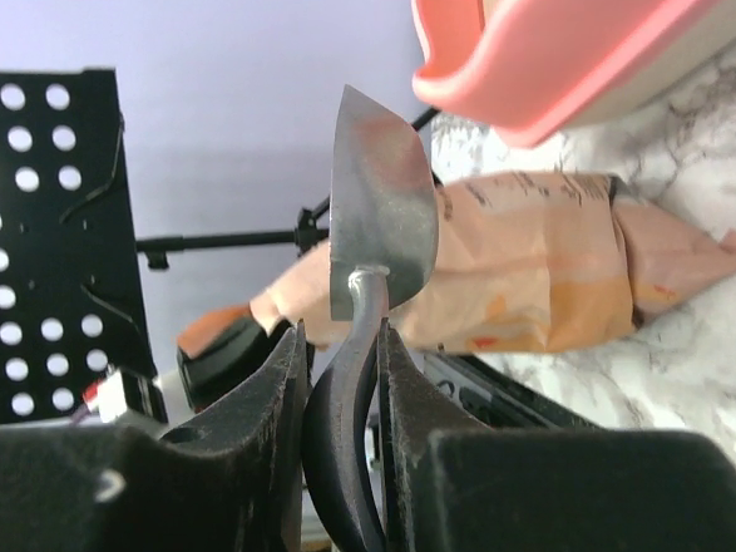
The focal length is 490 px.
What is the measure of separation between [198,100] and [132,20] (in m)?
0.152

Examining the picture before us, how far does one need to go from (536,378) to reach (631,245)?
23.9 cm

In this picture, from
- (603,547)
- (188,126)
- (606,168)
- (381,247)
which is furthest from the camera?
(188,126)

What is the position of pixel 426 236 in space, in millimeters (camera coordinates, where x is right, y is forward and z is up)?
(21, 179, 14)

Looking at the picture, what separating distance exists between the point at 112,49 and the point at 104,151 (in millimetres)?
332

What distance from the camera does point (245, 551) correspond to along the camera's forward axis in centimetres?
6.9

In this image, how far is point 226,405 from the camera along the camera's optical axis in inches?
3.53

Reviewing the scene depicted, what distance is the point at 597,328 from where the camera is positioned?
32.1cm

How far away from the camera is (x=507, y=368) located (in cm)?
57.6

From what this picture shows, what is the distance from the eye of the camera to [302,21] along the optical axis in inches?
31.58

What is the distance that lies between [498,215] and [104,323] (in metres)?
0.478

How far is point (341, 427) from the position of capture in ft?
0.373

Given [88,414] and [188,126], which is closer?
[88,414]

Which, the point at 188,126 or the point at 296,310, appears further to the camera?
the point at 188,126

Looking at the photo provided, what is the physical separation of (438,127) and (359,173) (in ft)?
2.209

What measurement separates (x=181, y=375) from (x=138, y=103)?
1.878ft

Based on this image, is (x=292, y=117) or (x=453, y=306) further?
(x=292, y=117)

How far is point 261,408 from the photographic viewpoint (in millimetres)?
88

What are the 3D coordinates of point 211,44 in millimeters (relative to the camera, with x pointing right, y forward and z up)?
(-251, 782, 371)

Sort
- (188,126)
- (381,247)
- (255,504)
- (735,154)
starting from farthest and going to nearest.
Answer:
(188,126)
(735,154)
(381,247)
(255,504)

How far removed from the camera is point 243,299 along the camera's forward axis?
2.765ft

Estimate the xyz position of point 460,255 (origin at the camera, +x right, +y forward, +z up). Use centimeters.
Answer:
(5.4, 28.5, 1.2)

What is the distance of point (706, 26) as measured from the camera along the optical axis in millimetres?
247
